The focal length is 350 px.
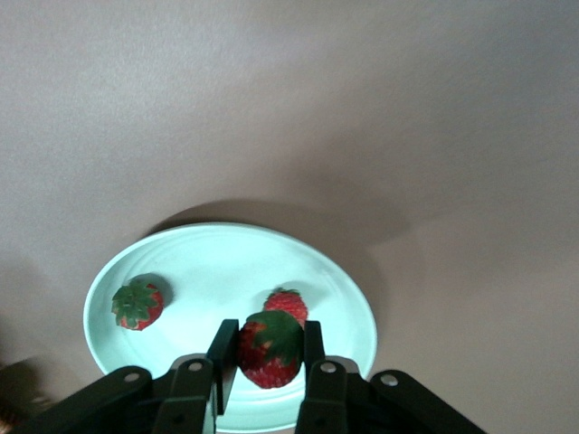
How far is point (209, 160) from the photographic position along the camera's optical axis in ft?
0.673

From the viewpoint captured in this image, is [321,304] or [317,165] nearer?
[317,165]

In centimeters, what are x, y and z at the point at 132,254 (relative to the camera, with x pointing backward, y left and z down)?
(-21.5, 9.8, 2.1)

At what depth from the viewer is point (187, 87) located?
0.186 meters

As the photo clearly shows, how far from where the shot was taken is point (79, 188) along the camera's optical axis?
0.705ft

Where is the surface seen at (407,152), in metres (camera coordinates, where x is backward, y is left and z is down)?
(-0.202, -0.066, -0.039)

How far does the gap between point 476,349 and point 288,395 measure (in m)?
0.157

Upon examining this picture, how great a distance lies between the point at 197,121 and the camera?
195 millimetres

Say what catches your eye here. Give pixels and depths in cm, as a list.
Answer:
- strawberry [270,348]: 14.0 cm

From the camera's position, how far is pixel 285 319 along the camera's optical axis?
0.152 metres

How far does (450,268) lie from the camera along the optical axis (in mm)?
240

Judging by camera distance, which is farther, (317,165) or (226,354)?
(317,165)

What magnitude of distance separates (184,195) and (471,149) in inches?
6.79

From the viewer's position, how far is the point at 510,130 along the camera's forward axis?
195 mm

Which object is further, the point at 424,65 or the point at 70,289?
the point at 70,289

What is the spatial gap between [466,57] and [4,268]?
12.64 inches

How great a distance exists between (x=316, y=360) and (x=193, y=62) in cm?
15.5

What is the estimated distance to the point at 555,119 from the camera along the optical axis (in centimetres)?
19.2
